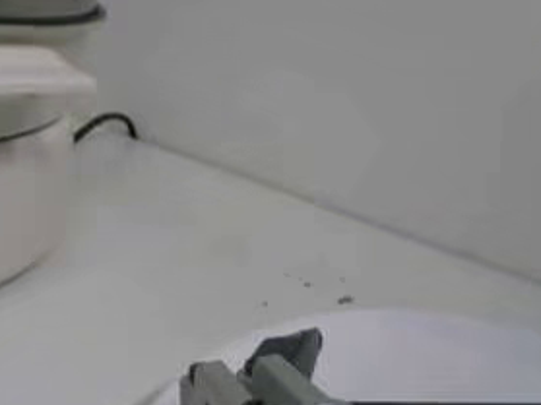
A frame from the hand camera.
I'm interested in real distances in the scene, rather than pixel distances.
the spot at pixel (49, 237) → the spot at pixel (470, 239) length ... 13.0 inches
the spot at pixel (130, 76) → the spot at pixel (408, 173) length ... 11.7 inches
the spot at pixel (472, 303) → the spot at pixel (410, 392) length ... 6.0 inches
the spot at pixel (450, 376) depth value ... 13.9 inches
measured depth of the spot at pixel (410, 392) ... 13.4 inches
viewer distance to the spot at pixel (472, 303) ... 18.5 inches
